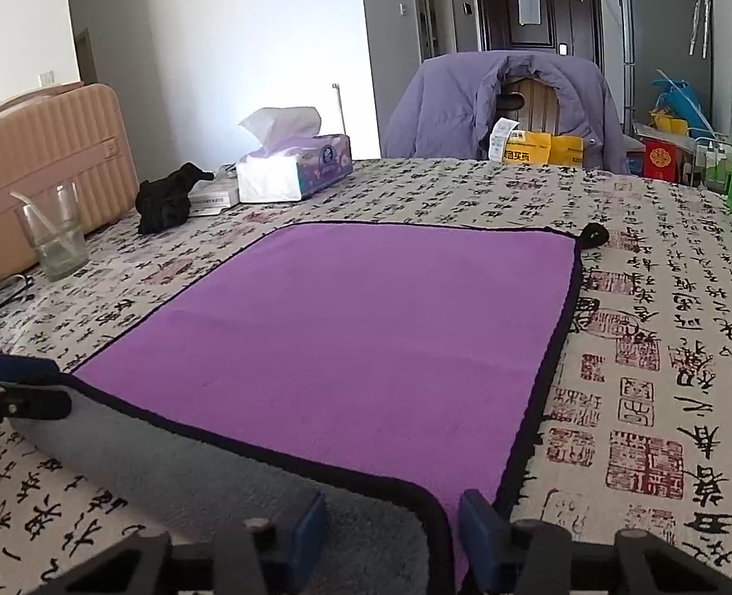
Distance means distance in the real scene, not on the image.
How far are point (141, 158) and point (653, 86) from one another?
158.31 inches

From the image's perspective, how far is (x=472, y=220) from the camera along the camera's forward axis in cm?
44.9

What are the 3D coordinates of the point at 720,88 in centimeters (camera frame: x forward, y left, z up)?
(194.4, -188.5, 128.1)

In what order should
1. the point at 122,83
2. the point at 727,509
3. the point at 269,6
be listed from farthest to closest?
the point at 122,83, the point at 269,6, the point at 727,509

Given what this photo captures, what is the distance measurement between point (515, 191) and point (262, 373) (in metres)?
0.394

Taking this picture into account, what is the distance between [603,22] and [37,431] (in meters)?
4.917

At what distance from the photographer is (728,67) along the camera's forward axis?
1.746 meters

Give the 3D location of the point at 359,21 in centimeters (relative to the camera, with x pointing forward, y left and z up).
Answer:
(257.6, 6.5, 169.2)

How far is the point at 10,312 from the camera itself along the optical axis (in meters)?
0.458

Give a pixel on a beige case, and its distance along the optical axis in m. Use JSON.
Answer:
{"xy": [43, 176], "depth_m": 0.572}

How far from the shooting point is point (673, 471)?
159mm

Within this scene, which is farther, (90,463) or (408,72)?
(408,72)

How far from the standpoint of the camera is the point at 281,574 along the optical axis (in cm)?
8.0

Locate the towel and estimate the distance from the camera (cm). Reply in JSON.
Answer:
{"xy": [360, 344], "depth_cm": 26.8}

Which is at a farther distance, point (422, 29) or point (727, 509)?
point (422, 29)

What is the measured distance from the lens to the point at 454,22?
3.786m

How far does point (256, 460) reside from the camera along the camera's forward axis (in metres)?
0.164

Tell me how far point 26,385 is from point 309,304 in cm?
19.0

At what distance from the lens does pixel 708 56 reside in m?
2.067
